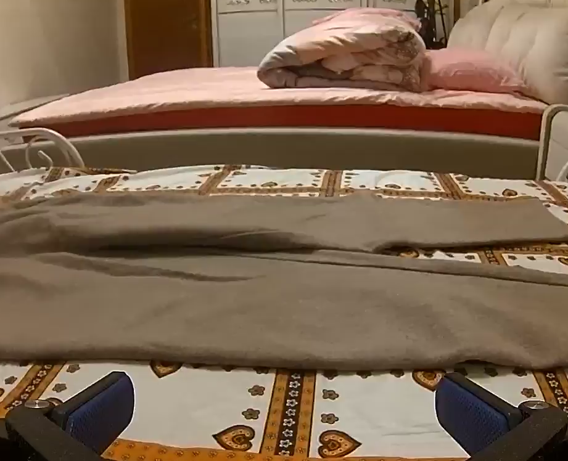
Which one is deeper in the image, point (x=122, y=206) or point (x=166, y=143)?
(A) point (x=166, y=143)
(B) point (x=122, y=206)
(A)
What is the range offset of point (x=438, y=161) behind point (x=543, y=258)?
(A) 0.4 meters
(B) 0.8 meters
(B)
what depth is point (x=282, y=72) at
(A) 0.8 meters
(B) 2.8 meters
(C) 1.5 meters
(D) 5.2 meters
(C)
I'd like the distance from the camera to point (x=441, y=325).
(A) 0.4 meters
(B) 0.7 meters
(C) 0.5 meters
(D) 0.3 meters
(A)
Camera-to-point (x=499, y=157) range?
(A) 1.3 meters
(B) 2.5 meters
(A)
